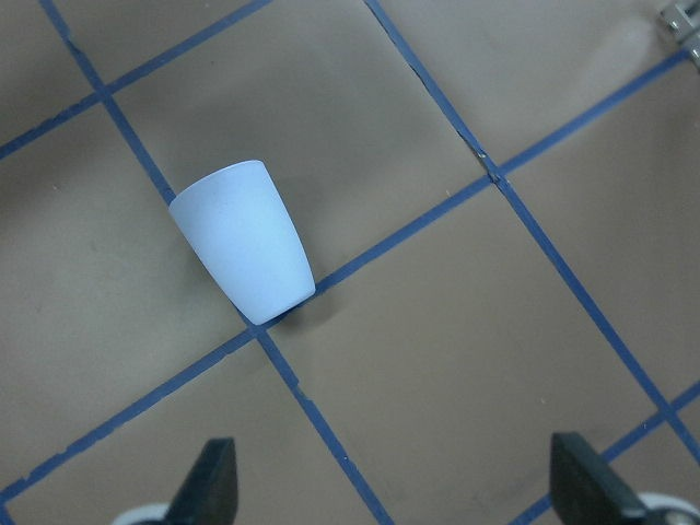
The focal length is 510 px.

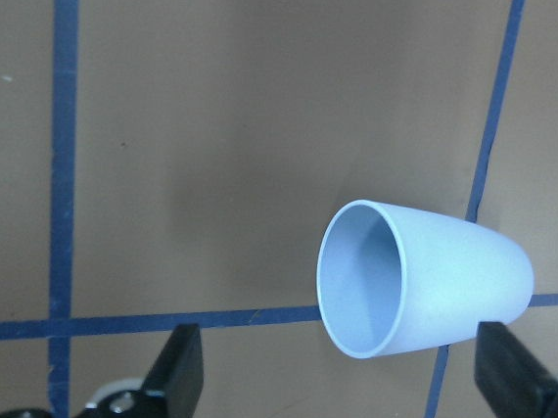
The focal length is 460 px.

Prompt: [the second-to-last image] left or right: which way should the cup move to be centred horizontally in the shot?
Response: right

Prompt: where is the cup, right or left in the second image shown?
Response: right

